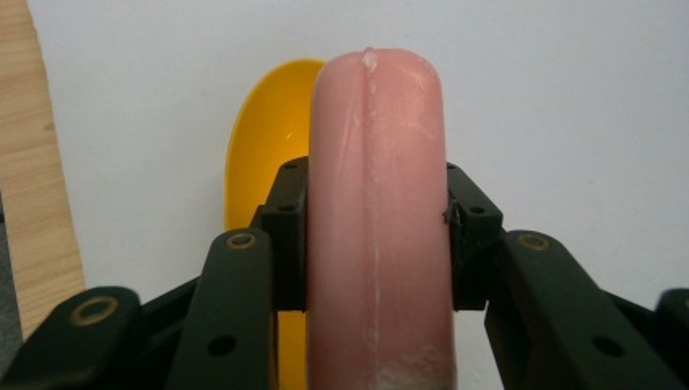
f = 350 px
Q: What's the camera depth reading for the yellow dish @ [268, 137]?
A: Roughly 0.137 meters from the viewpoint.
Q: Point [78, 33] or point [650, 43]: which one is farther away from the camera?
A: I'd go with point [650, 43].
Q: Let me know the depth of point [220, 26].
A: Looks like 0.192 meters.
Q: Checking: how far is point [569, 140] from my camera right now?
A: Roughly 0.194 meters from the viewpoint.
Q: For this image, determine the depth of point [202, 125].
A: It's roughly 0.178 meters from the lens.
Q: how far is the yellow dish @ [268, 137] from point [569, 140] in real life
A: Best guess: 0.164 meters.
Q: Could you check which is nearer to the camera, point [462, 49] or point [364, 247]?
A: Point [364, 247] is closest.
